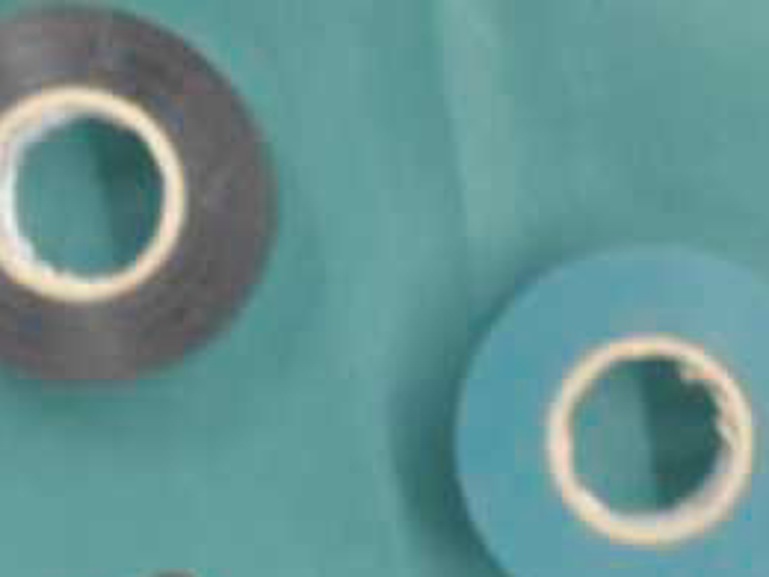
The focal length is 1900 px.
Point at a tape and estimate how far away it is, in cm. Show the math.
Location: (45, 66)
Opposite edges: (82, 7), (82, 377)
Apparent span = 377 - 7 = 370 px
True span ≈ 6.5 cm
Depth = focal length · true span / apparent span = 1900 · 6.5 / 370 = 33.4 cm
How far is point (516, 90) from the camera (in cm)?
35.7
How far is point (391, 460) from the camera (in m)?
0.364
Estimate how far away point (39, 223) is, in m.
0.354
